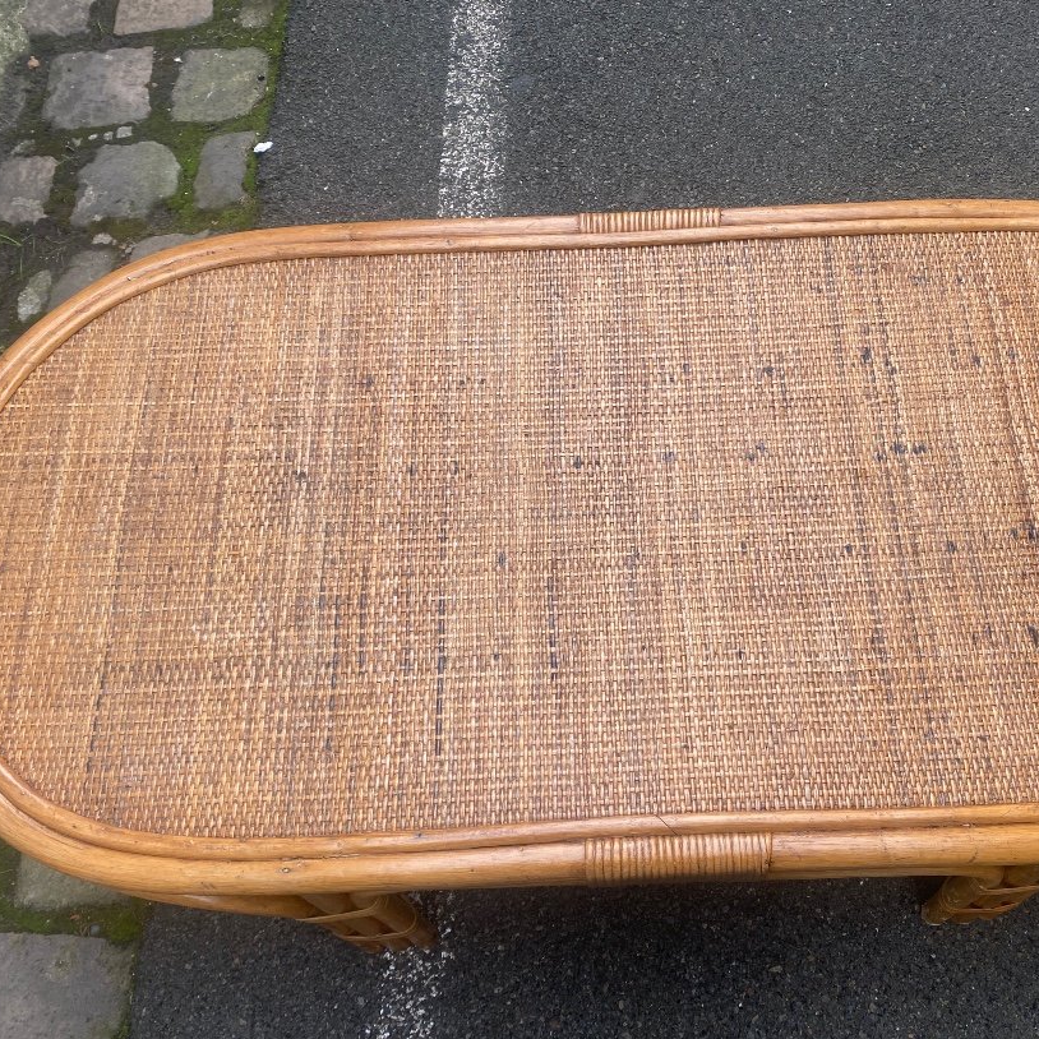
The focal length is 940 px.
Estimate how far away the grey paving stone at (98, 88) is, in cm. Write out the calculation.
Endpoints: (47, 89), (149, 89)
Actual span ≈ 29.4 cm
Span in pixels = 149 - 47 = 102 px
Depth = focal length · actual span / span in pixels = 940 · 29.4 / 102 = 270.9 cm
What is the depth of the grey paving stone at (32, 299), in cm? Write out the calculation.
Endpoints: (40, 270), (26, 322)
Actual span ≈ 14.3 cm
Span in pixels = √((40 - 26)² + (322 - 270)²) = 54 px
Depth = focal length · actual span / span in pixels = 940 · 14.3 / 54 = 248.9 cm
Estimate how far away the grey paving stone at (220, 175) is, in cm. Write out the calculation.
Endpoints: (227, 133), (217, 209)
Actual span ≈ 21.2 cm
Span in pixels = √((227 - 217)² + (209 - 133)²) = 77 px
Depth = focal length · actual span / span in pixels = 940 · 21.2 / 77 = 258.8 cm
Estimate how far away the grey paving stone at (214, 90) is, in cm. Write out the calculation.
Endpoints: (173, 86), (265, 86)
Actual span ≈ 26.5 cm
Span in pixels = 265 - 173 = 92 px
Depth = focal length · actual span / span in pixels = 940 · 26.5 / 92 = 270.8 cm
